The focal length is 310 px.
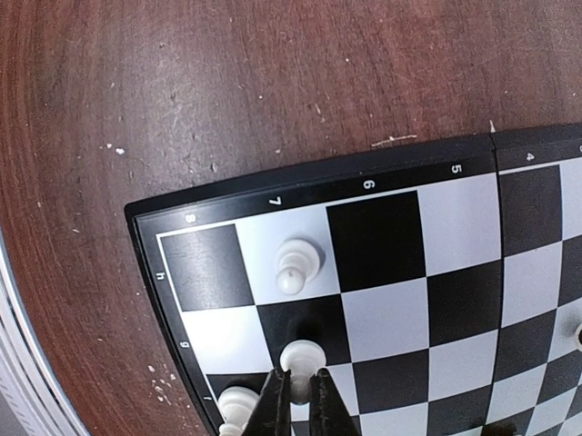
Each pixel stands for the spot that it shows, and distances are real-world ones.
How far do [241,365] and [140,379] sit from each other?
8.1 cm

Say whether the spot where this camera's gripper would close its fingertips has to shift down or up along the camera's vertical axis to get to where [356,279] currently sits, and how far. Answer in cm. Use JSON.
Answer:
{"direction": "up", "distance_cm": 3.2}

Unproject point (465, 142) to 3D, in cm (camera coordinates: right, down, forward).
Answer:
(5.8, -2.5, 9.3)

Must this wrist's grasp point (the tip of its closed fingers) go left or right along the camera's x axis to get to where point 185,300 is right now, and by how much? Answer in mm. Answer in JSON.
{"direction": "left", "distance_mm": 45}

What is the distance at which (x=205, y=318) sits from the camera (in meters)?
0.114

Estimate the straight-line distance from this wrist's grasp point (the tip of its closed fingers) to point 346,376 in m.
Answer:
0.030

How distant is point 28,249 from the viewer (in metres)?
0.140

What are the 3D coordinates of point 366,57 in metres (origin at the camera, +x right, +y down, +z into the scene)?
(0.027, -0.061, 0.106)

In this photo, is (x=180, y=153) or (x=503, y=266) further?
(x=180, y=153)

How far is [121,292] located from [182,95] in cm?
10.0

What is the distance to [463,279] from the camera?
101 millimetres

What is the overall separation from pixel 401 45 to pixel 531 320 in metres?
0.127

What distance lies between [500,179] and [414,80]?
0.050 metres

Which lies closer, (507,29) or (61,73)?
(507,29)

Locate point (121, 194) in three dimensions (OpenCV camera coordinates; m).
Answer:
(-0.080, -0.010, 0.126)

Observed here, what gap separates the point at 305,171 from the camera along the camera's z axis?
0.331ft

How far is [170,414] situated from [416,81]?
21.6 centimetres

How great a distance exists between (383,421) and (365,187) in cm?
10.6

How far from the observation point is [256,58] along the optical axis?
0.110 metres

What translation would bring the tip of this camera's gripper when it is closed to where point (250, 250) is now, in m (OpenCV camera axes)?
(-0.017, -0.042, 0.015)

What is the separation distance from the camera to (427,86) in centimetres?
10.6

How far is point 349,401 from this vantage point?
11.5cm

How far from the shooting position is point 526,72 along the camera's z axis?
99mm

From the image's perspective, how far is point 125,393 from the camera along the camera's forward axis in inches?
5.94
